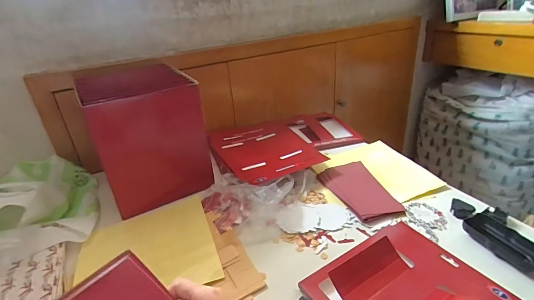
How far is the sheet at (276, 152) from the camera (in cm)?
78.3
